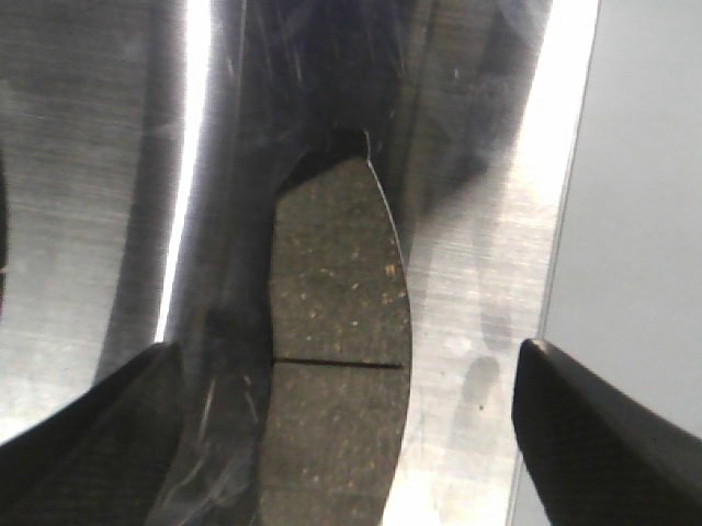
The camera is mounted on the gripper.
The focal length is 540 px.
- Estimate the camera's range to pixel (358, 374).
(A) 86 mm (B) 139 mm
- (B) 139 mm
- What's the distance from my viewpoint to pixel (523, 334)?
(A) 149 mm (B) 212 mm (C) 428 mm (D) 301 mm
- (A) 149 mm
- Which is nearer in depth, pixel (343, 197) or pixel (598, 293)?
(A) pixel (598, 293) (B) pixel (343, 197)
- (B) pixel (343, 197)
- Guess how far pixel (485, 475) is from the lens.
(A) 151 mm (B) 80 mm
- (A) 151 mm
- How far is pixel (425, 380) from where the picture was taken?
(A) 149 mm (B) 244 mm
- (A) 149 mm
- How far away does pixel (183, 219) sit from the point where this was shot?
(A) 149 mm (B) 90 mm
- (A) 149 mm
